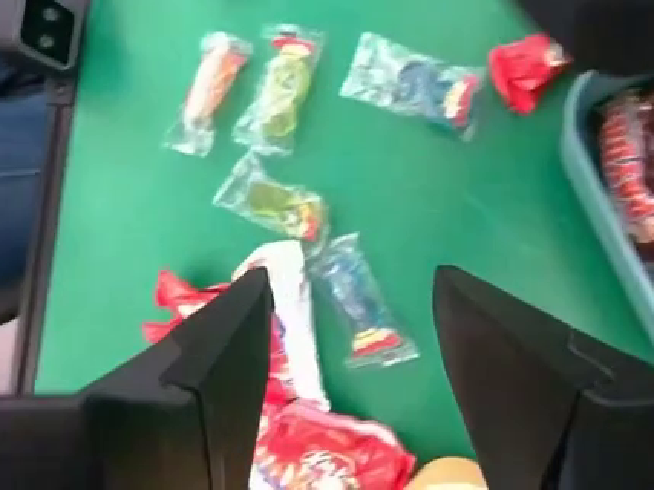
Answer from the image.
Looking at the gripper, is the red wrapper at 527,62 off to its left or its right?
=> Right
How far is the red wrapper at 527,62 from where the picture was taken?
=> 244 mm
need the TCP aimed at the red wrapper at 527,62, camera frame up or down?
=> Up
